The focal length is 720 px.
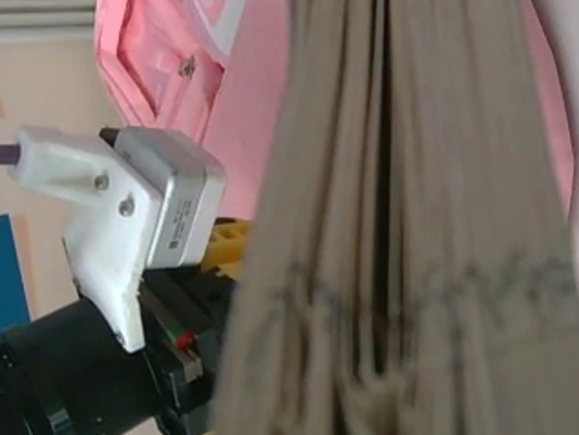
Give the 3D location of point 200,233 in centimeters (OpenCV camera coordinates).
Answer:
(-3.3, 0.6, 28.6)

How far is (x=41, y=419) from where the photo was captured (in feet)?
0.916

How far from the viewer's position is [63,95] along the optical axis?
89.0cm

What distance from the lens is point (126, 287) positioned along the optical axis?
0.275 meters

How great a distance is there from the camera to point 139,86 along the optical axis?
55.9cm

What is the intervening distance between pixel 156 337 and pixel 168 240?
0.129 feet

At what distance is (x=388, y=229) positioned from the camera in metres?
0.066

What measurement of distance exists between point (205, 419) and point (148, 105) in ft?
1.027

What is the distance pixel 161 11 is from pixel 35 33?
0.457 m

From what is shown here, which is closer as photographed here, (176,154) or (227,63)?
(176,154)

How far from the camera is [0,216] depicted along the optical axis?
2.737 ft

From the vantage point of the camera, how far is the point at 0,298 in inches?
32.08

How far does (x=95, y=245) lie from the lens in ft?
0.916

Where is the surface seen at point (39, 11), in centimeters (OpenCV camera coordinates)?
(-29.4, -24.5, 88.7)

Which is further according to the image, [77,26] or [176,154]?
[77,26]

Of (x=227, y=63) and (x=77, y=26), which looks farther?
(x=77, y=26)

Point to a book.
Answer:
(404, 180)

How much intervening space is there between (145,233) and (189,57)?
0.741 feet
